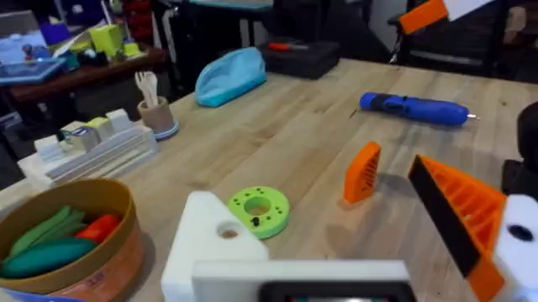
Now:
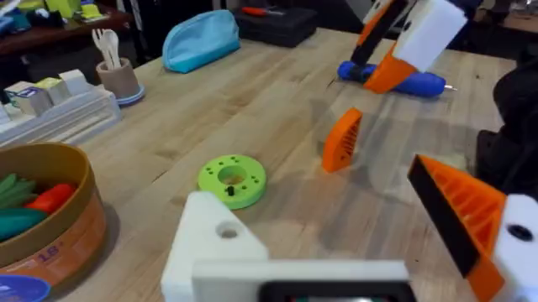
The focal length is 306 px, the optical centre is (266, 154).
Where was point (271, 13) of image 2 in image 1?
[295, 48]
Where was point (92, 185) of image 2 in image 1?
[133, 216]
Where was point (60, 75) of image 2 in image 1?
[106, 115]
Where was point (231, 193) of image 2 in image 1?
[256, 223]
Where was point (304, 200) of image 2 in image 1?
[326, 230]
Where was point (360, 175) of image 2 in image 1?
[381, 206]
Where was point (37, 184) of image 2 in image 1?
[86, 214]
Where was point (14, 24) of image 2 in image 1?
[67, 64]
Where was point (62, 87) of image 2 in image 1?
[108, 125]
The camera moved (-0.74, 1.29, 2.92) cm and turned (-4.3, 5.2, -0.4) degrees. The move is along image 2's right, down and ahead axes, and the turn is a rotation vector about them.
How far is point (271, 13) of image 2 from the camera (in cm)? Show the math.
Same point in image 1: (295, 48)
Lens distortion: small
Corrected for the turn = (295, 48) rotated by (4.3, -5.2, 0.4) degrees = (268, 22)
Parallax in y = 22 - 13 = 9 px, too small to triangulate
Depth: about 83.1 cm
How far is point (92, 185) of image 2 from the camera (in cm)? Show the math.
Same point in image 1: (133, 216)
Lens distortion: small
Corrected for the turn = (133, 216) rotated by (4.3, -5.2, 0.4) degrees = (100, 194)
Parallax in y = 194 - 185 = 9 px, too small to triangulate
Depth: about 29.0 cm
